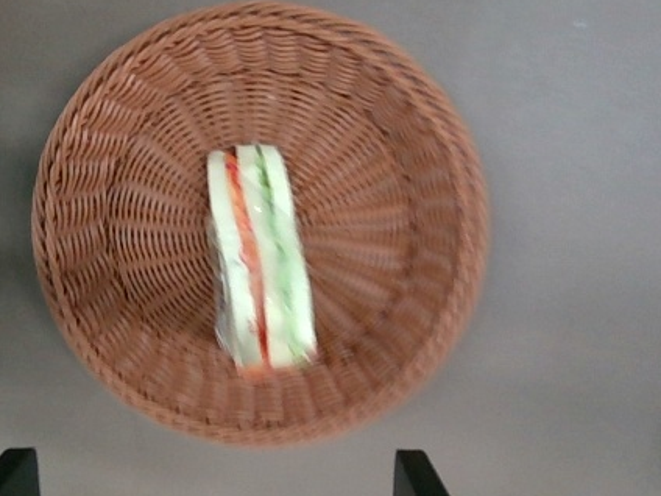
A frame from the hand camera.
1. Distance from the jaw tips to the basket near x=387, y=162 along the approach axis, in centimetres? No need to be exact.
27 centimetres.
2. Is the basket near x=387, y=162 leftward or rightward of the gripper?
Right.
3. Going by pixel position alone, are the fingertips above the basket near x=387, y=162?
No.
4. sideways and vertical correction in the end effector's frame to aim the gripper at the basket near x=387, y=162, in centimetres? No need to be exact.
Right by 10 centimetres; up by 8 centimetres.
